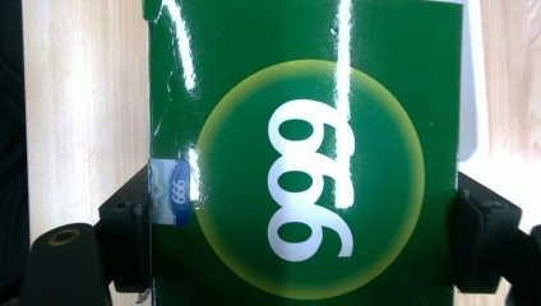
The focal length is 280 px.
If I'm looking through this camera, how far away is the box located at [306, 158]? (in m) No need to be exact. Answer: Roughly 0.07 m from the viewpoint.
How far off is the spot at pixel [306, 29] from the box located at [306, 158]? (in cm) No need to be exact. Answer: Looks like 3 cm.
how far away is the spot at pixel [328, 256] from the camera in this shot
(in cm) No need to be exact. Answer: The depth is 7 cm.
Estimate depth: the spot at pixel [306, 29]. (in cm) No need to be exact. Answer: 7 cm or so.
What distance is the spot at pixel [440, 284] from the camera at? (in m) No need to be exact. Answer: 0.07 m.
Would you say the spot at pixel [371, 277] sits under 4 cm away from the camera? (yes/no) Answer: no
